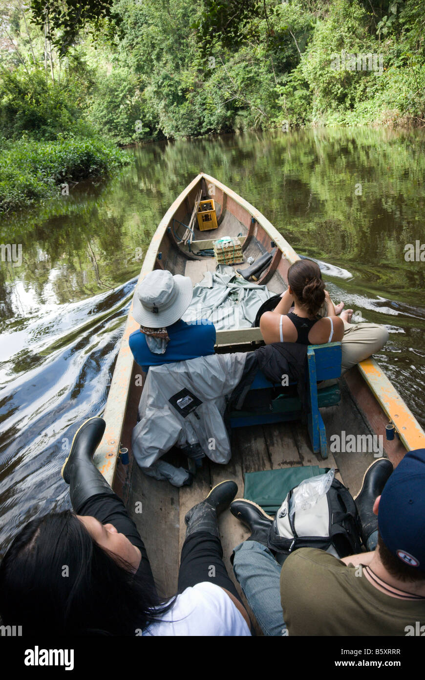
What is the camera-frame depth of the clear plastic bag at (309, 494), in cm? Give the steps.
Edges: (289, 509), (334, 471)
Actual size across the line of sight ≈ 23.2 cm
Apparent size = sqrt((334 - 289)^2 + (509 - 471)^2) = 59 px
Focal length ≈ 430 px
Depth = focal length * actual size / apparent size = 430 * 23.2 / 59 = 169.1 cm
